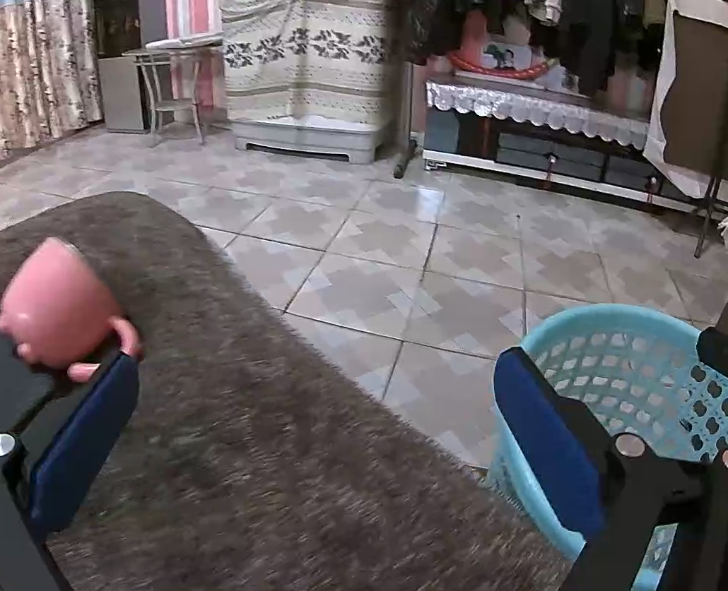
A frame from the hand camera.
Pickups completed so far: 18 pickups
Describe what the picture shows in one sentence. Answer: A pink cup lies tilted on a brown fuzzy surface beside a light blue perforated basket, with a tiled floor, patterned curtains and hanging clothes in the background.
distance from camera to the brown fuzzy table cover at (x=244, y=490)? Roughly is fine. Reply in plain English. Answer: Somewhere near 20 cm.
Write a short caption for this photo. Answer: A gripper's view of a pink cup on a fuzzy brown surface, with a light blue basket nearby.
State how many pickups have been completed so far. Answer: 18 pickups
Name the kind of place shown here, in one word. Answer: Home
